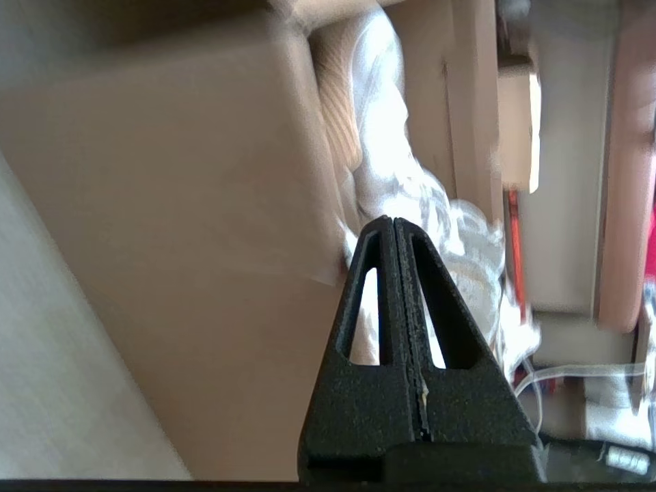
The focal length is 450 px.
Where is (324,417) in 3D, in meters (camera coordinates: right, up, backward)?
(-0.001, -0.029, -0.074)

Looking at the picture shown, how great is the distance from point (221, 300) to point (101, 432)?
0.095 metres

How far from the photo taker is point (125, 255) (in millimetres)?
191

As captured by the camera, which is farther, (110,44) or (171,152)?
(110,44)

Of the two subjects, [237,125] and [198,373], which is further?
[198,373]

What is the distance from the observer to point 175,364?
0.715 feet

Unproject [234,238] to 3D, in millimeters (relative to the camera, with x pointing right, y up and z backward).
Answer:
(-35, 3, -169)

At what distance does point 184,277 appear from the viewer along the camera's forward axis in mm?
187

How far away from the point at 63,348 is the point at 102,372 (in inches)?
0.93

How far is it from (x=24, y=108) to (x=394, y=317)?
6.56 inches

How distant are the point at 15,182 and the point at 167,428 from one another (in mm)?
143

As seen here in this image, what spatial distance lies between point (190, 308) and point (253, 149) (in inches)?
3.16

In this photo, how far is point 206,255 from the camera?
0.177m

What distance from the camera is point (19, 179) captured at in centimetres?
18.7

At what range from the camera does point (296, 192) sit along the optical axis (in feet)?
0.508

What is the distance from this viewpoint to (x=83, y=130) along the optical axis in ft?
0.557

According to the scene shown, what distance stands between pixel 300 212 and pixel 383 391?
0.089 meters

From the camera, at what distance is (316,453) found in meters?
0.068

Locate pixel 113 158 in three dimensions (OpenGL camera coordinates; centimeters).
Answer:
(-7.9, 3.2, -17.0)

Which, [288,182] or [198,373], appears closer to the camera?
[288,182]

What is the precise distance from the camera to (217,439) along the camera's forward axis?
0.784 ft
